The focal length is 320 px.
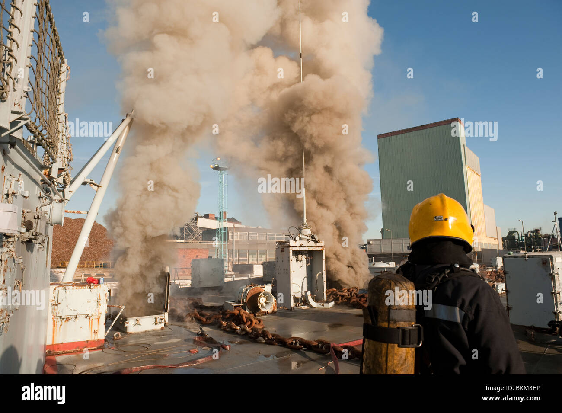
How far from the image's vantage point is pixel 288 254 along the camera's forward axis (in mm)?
12875

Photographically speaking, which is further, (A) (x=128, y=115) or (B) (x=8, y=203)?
(A) (x=128, y=115)

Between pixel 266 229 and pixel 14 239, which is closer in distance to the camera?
pixel 14 239

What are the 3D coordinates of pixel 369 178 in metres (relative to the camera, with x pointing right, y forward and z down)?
(5.40, 19.56, -1.69)

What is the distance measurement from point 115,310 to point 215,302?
494cm

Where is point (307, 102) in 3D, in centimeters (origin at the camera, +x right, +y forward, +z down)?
(148, 1783, -580)

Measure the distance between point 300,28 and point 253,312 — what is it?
17518 millimetres

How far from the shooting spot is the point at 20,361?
343 centimetres

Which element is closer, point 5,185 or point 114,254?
point 5,185

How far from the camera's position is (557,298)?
705cm

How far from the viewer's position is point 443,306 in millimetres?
1541

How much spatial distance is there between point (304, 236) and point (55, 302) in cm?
934

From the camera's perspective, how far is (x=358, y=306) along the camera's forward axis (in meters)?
12.4

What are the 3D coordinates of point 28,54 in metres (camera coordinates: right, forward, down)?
(-2.46, 3.13, -1.49)

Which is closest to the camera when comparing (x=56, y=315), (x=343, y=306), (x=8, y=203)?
(x=8, y=203)

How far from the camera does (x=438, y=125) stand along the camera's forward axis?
3297 cm

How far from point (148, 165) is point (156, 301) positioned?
14.6ft

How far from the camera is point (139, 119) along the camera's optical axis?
1103 centimetres

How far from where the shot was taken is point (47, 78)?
4.34 meters

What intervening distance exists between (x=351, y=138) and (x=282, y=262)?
31.4ft

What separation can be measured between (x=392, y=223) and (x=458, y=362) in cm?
3597

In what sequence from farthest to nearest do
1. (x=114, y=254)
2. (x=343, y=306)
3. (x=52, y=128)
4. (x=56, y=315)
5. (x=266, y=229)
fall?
(x=266, y=229) > (x=343, y=306) > (x=114, y=254) > (x=56, y=315) > (x=52, y=128)
